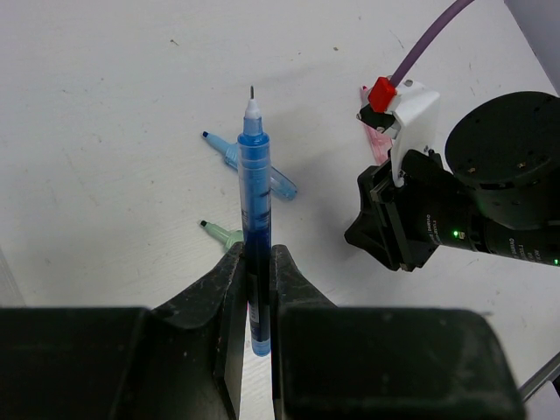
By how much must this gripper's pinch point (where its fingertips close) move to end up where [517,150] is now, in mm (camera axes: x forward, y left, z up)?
(21, -127, 48)

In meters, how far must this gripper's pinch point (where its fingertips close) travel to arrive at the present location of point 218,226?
0.199

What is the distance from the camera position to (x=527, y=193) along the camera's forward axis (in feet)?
0.567

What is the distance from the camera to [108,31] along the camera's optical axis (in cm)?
35.8

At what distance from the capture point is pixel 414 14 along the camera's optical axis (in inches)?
20.19

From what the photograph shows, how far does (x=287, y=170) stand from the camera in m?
0.384

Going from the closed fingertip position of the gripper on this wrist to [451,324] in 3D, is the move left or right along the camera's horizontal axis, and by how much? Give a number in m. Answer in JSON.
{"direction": "right", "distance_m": 0.023}

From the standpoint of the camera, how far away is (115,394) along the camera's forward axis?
0.114 ft

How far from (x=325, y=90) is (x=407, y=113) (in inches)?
7.93

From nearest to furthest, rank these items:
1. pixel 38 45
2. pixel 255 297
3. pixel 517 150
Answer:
pixel 255 297, pixel 517 150, pixel 38 45

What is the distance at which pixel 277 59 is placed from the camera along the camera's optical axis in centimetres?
41.5

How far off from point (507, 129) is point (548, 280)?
41.1 cm

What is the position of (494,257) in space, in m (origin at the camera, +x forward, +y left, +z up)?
(0.449, -0.292, -0.059)

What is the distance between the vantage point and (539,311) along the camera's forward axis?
1.479 ft

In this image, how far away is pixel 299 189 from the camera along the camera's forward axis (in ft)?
1.257

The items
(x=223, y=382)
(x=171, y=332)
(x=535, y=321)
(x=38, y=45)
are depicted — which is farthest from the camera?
(x=535, y=321)

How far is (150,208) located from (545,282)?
1.704 feet

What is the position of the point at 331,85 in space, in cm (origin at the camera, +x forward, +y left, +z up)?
(43.1, -7.3, 16.1)

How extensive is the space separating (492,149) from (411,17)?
0.431 metres

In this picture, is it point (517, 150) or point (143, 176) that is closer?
point (517, 150)

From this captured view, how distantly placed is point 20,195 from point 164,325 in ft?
1.083

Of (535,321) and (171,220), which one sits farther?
(535,321)

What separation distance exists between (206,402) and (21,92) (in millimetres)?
364

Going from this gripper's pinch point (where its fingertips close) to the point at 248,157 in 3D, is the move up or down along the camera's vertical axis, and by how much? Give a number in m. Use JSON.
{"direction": "up", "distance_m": 0.033}

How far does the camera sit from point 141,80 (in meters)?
0.356

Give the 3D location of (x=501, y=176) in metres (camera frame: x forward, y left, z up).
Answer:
(0.170, -0.114, 0.018)
